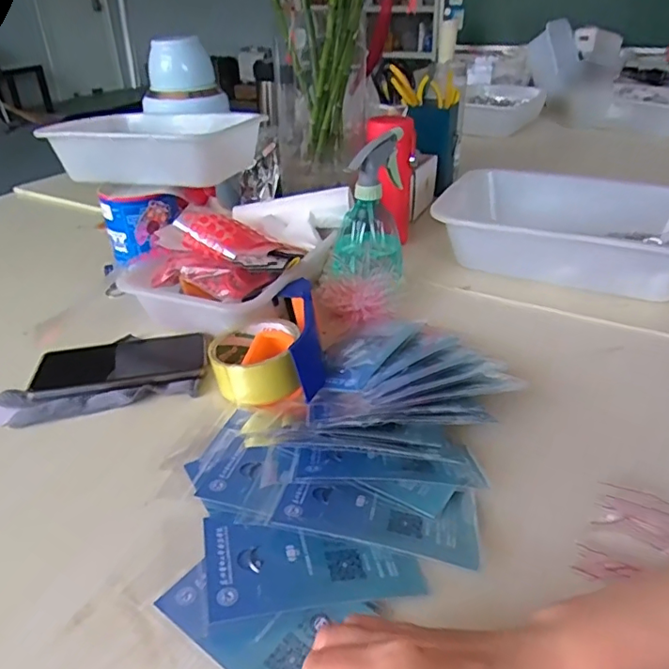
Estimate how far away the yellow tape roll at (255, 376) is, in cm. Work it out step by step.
Edges: (209, 362), (294, 362)
Physical span ≈ 8.1 cm
Apparent span = 294 - 209 = 85 px
Focal length ≈ 560 px
Depth = focal length × physical span / apparent span = 560 × 8.1 / 85 = 53.4 cm
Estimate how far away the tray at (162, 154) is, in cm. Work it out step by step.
Edges: (34, 135), (259, 132)
Physical span ≈ 28.0 cm
Apparent span = √((259 - 34)² + (135 - 132)²) = 225 px
Depth = focal length × physical span / apparent span = 560 × 28.0 / 225 = 69.7 cm
